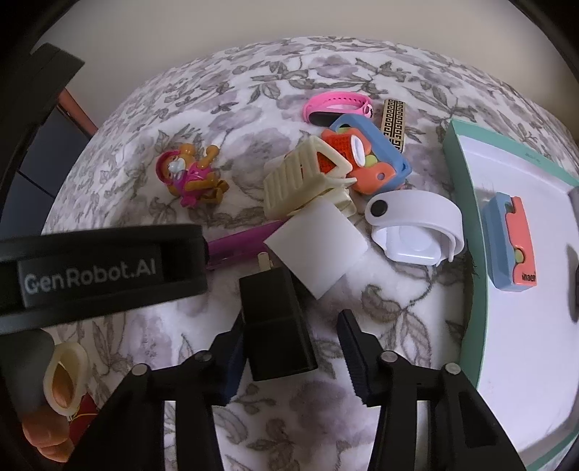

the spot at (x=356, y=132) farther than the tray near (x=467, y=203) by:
24 mm
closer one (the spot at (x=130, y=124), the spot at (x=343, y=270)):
the spot at (x=343, y=270)
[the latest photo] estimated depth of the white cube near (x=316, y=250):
115 mm
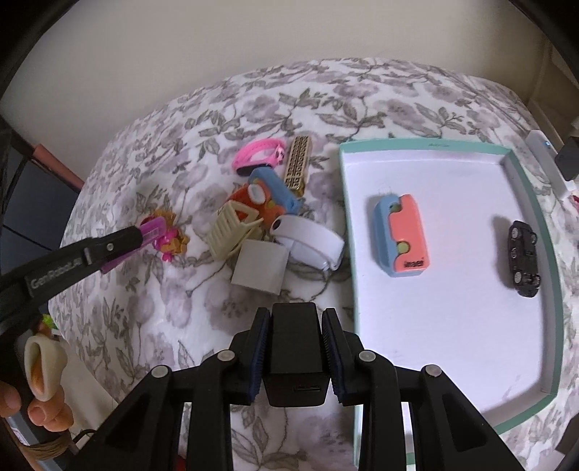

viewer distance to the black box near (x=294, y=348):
93 mm
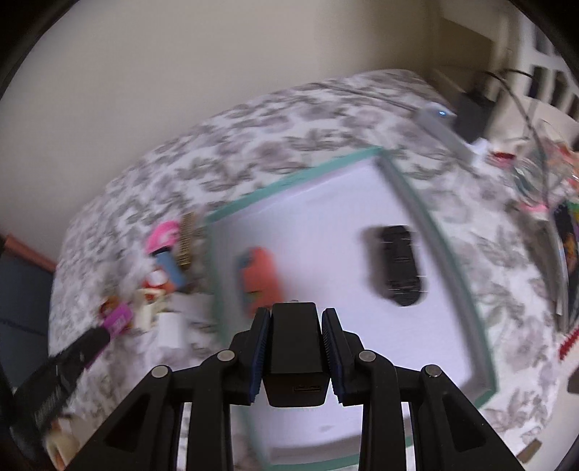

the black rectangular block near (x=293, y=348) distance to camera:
94 mm
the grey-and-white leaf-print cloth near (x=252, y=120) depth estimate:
354 mm
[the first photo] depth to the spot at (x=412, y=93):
177 mm
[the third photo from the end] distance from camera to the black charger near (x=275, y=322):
99 mm
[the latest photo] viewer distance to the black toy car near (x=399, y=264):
175 mm
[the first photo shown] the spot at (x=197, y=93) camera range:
269 mm
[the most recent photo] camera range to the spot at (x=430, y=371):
62 mm
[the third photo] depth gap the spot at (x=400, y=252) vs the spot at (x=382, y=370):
112 mm
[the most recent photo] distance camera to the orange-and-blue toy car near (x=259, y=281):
212 mm
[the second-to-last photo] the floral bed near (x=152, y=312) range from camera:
231 mm
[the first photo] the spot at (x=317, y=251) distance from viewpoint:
115 mm
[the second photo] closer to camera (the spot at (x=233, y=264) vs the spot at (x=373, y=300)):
the spot at (x=373, y=300)
